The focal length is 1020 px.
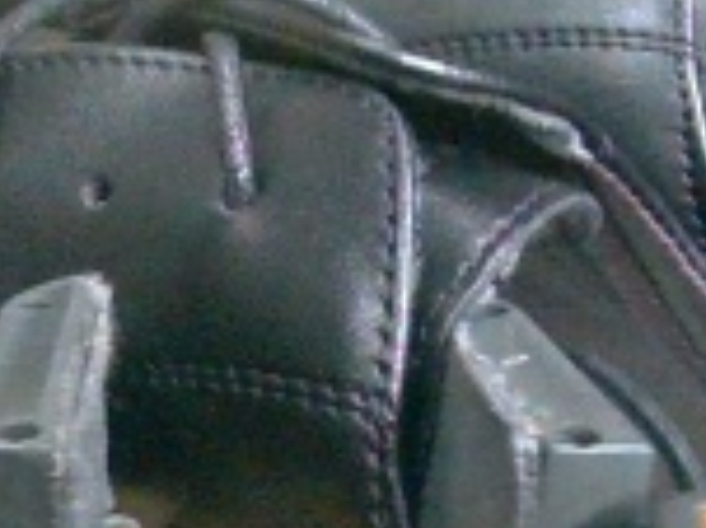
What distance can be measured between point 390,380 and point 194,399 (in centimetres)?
2.0

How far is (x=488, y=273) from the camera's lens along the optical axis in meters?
0.10

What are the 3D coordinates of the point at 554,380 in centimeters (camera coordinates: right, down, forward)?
(1.6, 1.0, 8.6)

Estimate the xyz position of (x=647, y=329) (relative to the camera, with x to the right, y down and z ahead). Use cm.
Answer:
(3.1, 0.7, 11.9)

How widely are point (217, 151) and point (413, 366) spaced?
29 mm

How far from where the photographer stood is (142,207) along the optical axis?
0.10 meters

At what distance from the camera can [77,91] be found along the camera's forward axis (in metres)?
0.11

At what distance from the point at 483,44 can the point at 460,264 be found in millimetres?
35

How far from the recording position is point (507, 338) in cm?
9.4

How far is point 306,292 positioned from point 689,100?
47 mm

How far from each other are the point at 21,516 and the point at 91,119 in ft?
0.17

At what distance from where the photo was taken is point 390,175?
0.10m

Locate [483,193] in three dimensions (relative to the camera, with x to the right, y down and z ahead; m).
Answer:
(0.012, -0.007, 0.105)

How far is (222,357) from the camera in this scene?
0.318 ft

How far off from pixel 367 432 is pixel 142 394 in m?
0.02

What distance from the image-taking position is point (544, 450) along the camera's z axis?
7.5cm

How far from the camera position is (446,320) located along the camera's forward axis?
9.7cm

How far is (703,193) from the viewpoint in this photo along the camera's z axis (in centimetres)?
11.7
